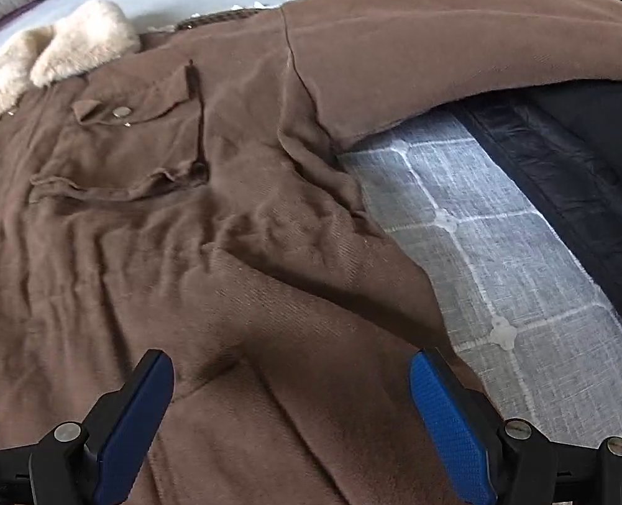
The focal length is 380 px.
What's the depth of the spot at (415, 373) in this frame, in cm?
Estimated at 10.9 cm.
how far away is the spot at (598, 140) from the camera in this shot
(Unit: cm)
I'd estimate 15.2 cm.
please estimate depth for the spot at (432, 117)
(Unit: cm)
Its depth is about 26.0 cm.
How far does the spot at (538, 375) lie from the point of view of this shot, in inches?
Roughly 5.7 in from the viewpoint.
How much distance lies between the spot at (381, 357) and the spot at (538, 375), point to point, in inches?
Around 3.2 in.
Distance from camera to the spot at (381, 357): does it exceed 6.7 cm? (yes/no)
yes
